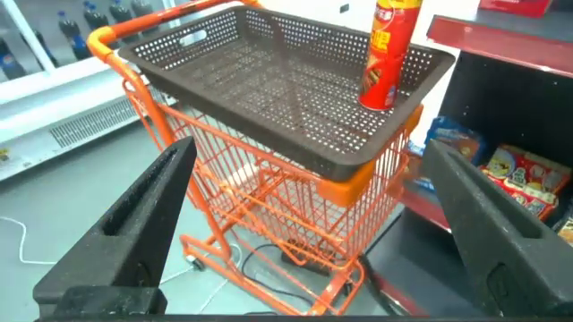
Is the spot at 554,242 or the spot at 423,191 the nearer one? -> That's the spot at 554,242.
Work out how far the spot at 72,235 is from the camera's viewpoint. -> Close to 131.4 centimetres.
please estimate depth for the spot at 497,97 -> 72.3 centimetres, roughly.
depth of the spot at 525,175 -> The depth is 70.5 centimetres.
